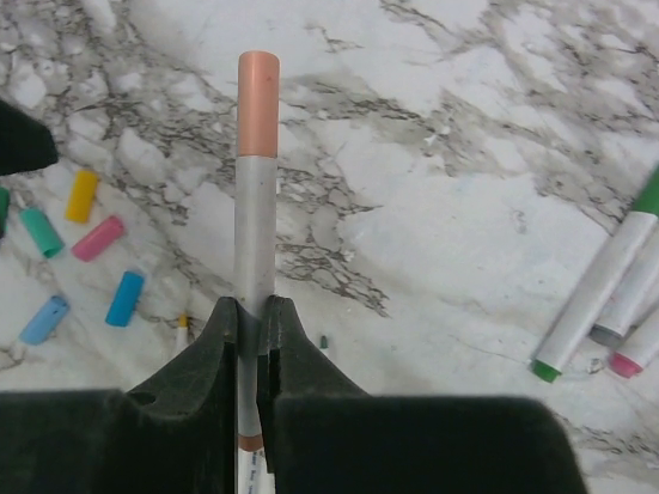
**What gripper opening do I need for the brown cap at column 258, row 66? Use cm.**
Approximately 1.2cm.

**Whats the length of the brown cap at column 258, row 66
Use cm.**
Approximately 3.0cm.

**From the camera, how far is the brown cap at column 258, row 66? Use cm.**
Approximately 13.6cm.

